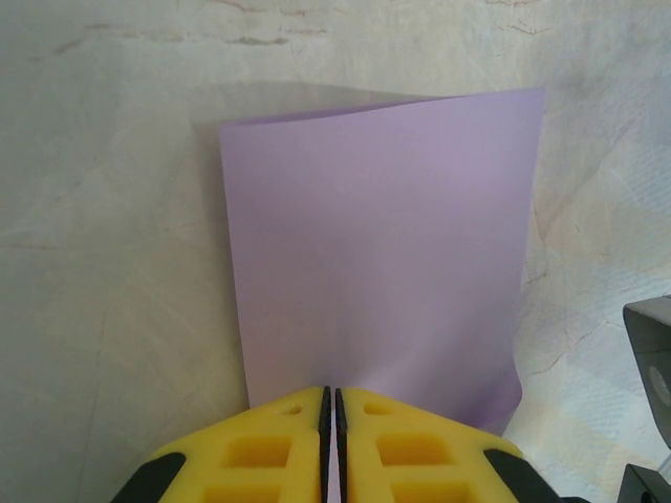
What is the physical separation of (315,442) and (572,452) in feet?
0.767

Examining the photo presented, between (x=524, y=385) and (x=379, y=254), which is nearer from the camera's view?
(x=379, y=254)

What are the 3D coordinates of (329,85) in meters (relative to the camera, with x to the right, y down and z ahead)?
(0.000, -0.029, 0.072)

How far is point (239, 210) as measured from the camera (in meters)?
0.067

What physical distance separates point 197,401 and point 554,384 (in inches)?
6.61

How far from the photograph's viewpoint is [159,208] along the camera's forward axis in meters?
0.061

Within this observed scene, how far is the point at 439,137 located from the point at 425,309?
0.043m

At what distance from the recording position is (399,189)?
0.089m

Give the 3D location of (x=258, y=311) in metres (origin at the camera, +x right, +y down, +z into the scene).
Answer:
(-0.013, 0.011, 0.075)

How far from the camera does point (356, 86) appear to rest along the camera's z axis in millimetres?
76

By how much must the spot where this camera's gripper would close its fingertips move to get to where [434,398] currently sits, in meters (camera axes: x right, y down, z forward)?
(0.031, 0.009, 0.031)

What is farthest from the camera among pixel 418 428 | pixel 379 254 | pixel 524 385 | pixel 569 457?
pixel 569 457

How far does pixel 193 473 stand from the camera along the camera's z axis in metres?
0.058

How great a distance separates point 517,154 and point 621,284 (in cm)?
13.4

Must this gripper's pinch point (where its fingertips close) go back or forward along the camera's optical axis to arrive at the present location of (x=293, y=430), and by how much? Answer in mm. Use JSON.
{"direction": "back", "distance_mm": 23}

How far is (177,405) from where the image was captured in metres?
0.072

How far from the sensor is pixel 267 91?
0.066m

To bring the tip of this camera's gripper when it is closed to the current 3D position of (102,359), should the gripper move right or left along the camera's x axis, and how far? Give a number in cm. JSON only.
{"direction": "left", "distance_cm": 3.5}

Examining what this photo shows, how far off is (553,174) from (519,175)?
20 millimetres

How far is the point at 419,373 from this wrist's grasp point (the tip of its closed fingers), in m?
0.033

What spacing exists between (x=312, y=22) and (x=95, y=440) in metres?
0.076

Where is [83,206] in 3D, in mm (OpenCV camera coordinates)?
(-33, -6, 55)

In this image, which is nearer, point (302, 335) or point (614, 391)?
point (302, 335)

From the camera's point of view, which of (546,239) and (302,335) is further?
(546,239)

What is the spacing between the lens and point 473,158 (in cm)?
10.2

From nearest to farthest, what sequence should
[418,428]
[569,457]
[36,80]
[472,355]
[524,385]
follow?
[36,80] < [418,428] < [472,355] < [524,385] < [569,457]

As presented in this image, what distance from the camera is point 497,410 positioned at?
0.508ft
